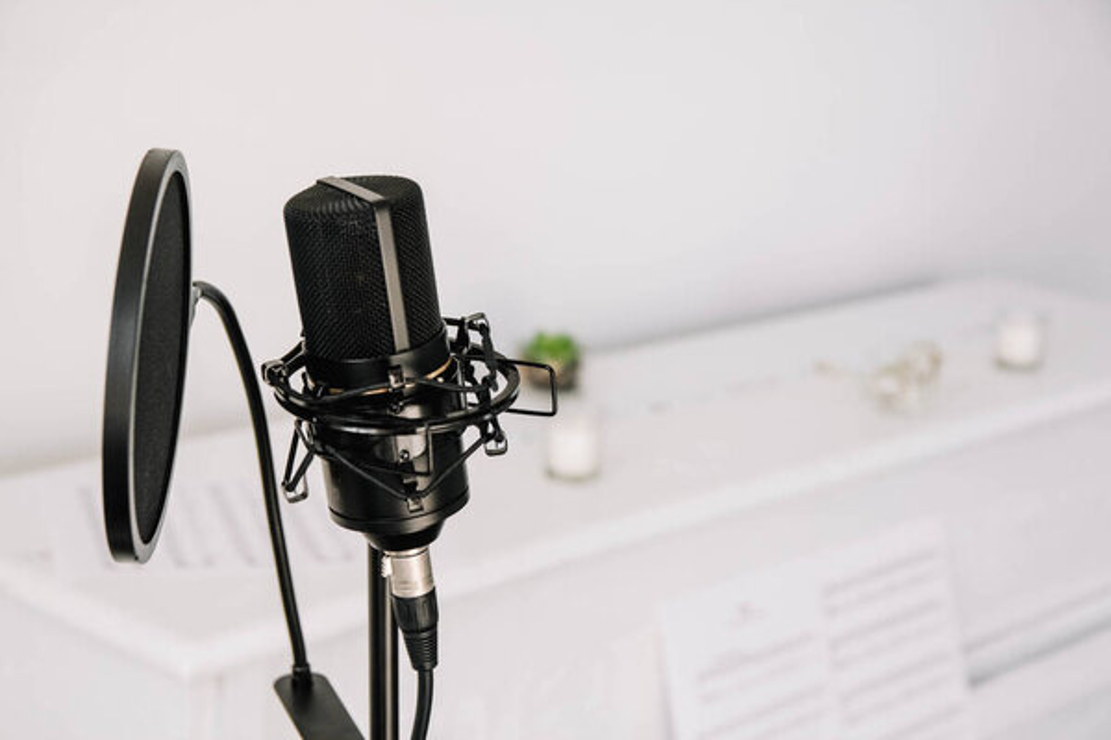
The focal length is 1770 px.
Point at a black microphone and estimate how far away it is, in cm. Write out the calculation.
Position in the image: (378, 350)
Edges: (349, 180), (426, 668)
Span in the image = √((426 − 349)² + (668 − 180)²) = 494 px
Physical span ≈ 19.5 cm
Distance = focal length × physical span ÷ span in the image = 1770 × 19.5 ÷ 494 = 69.9 cm
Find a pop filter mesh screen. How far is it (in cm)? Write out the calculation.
Position in the image: (160, 359)
Edges: (145, 541), (174, 174)
Span in the image = √((174 − 145)² + (541 − 174)²) = 368 px
Physical span ≈ 14.0 cm
Distance = focal length × physical span ÷ span in the image = 1770 × 14.0 ÷ 368 = 67.3 cm
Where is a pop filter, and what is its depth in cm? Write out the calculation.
Position in the image: (147, 354)
Edges: (132, 557), (165, 150)
Span in the image = √((165 − 132)² + (557 − 150)²) = 408 px
Physical span ≈ 14.8 cm
Distance = focal length × physical span ÷ span in the image = 1770 × 14.8 ÷ 408 = 64.2 cm
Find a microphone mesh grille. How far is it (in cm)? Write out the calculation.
Position in the image: (360, 269)
Edges: (349, 178), (371, 357)
Span in the image = √((371 − 349)² + (357 − 178)²) = 180 px
Physical span ≈ 7.1 cm
Distance = focal length × physical span ÷ span in the image = 1770 × 7.1 ÷ 180 = 69.8 cm
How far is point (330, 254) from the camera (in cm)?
68.6
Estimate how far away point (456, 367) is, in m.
0.73
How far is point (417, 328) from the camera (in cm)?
70.4
